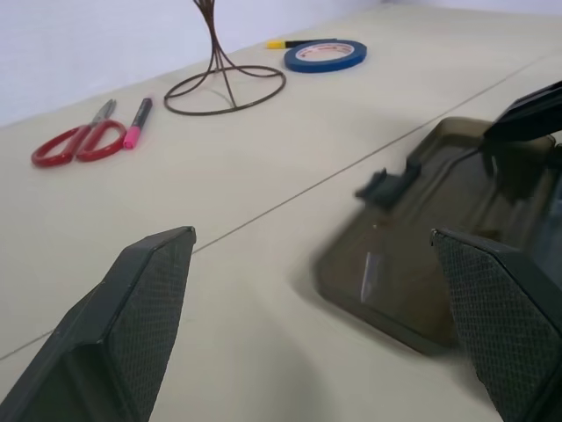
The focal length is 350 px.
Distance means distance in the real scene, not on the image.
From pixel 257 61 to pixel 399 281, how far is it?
0.453m

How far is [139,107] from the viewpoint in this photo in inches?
17.64

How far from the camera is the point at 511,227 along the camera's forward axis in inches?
7.81

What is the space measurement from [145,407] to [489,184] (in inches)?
9.38

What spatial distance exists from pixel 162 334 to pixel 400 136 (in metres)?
0.275

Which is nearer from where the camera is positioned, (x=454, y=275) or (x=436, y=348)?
(x=454, y=275)

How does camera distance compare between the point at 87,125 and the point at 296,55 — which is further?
the point at 296,55

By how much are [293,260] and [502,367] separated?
13.8cm

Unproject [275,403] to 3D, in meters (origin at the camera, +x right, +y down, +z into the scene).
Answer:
(-0.003, 0.077, 0.140)

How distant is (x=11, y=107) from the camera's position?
460mm

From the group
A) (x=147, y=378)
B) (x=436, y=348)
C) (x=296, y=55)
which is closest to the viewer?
(x=147, y=378)

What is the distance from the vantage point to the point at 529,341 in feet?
0.205

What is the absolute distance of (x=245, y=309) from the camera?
0.587 ft

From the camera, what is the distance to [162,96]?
1.536 ft

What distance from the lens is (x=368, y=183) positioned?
252 millimetres

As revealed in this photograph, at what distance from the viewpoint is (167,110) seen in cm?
42.5

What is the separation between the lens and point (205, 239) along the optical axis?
0.745 feet

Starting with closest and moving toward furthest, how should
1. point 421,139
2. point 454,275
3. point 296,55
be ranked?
point 454,275 < point 421,139 < point 296,55

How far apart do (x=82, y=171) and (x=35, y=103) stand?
23.4cm

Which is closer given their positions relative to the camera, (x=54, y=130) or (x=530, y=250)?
(x=530, y=250)

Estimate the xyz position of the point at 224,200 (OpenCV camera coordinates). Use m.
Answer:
(-0.042, -0.010, 0.259)

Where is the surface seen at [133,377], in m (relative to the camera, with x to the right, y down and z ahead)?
(-0.027, 0.030, 0.063)

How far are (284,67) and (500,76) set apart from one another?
0.271 m
